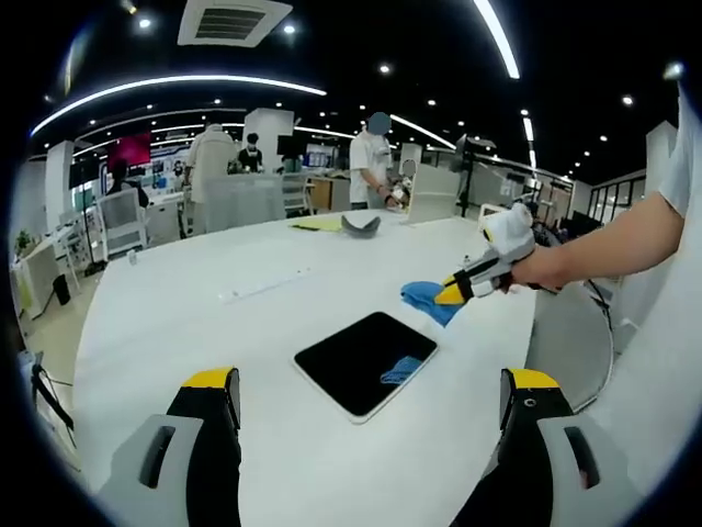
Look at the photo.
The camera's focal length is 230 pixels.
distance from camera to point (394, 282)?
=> Roughly 66 centimetres.
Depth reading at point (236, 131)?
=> Roughly 516 centimetres.
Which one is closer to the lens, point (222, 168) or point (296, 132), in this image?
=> Point (222, 168).
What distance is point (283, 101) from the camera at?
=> Roughly 447 centimetres.
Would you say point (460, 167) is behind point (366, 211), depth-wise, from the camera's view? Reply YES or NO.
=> YES.
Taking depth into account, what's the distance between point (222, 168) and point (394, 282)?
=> Roughly 210 centimetres.
